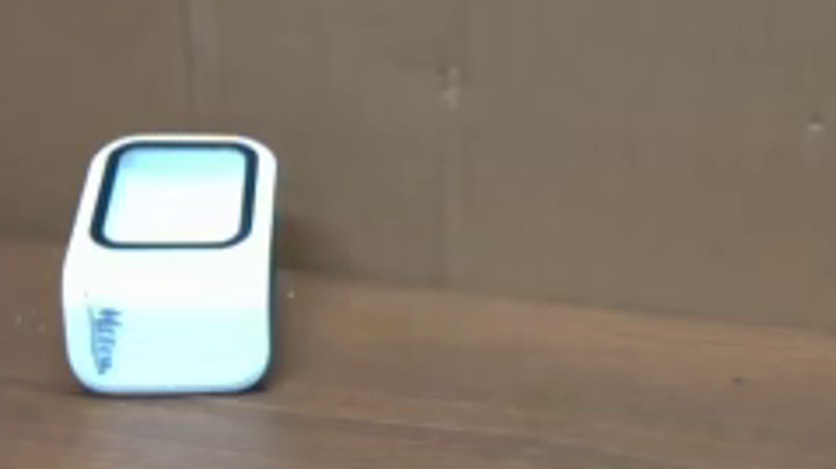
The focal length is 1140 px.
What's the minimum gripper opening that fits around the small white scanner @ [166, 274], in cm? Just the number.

8.9

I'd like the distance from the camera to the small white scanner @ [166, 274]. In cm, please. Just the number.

50.0

